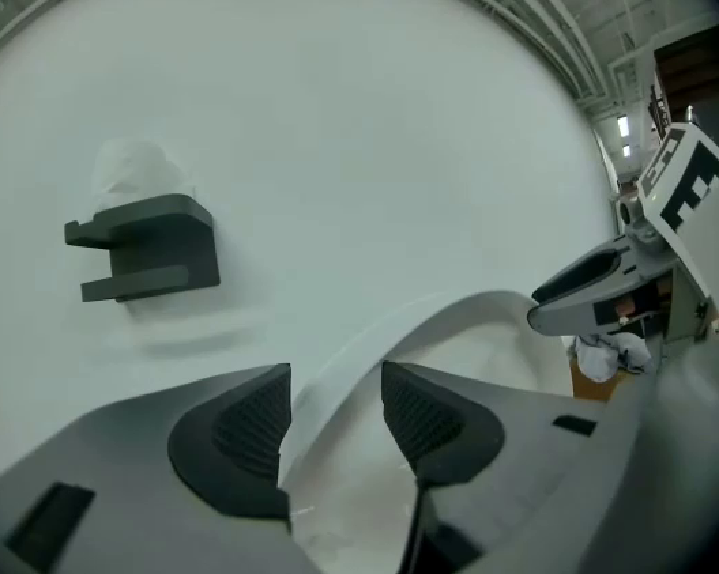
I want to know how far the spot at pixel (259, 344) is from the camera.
10.5 inches
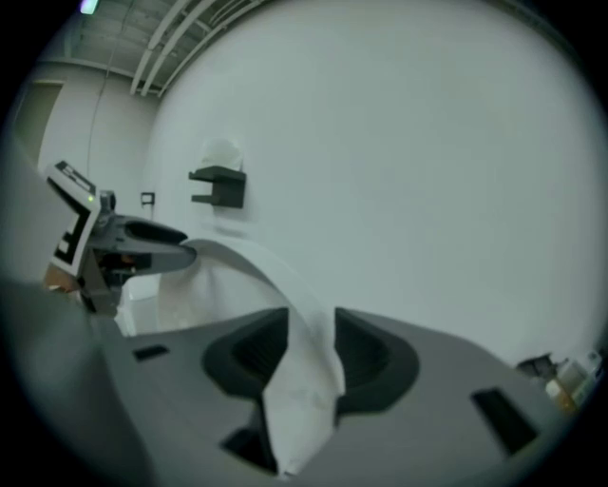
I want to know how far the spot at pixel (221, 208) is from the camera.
16.5 inches
